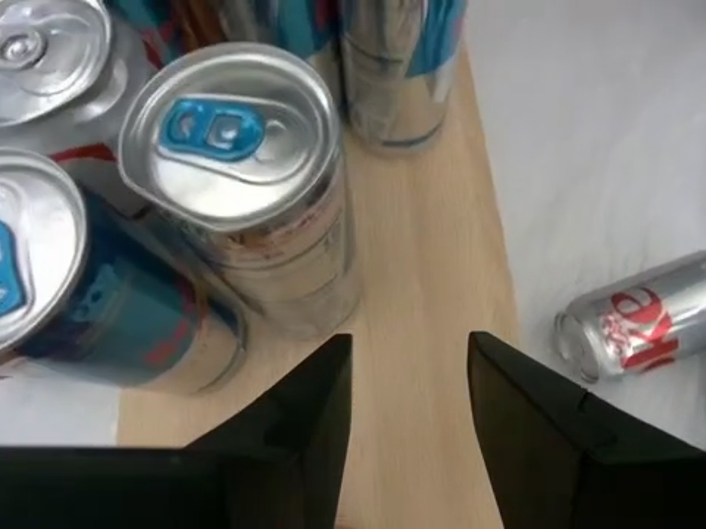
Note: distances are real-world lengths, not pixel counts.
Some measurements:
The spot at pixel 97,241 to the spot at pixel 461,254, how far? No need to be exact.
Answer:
Approximately 17 cm
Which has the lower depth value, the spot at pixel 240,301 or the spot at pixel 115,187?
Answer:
The spot at pixel 115,187
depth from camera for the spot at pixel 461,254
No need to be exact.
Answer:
Approximately 24 cm
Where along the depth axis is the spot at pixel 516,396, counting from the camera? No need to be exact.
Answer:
Approximately 7 cm
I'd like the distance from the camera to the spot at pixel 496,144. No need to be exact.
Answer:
Approximately 42 cm
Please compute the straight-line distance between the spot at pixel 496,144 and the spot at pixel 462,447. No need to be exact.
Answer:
Approximately 29 cm
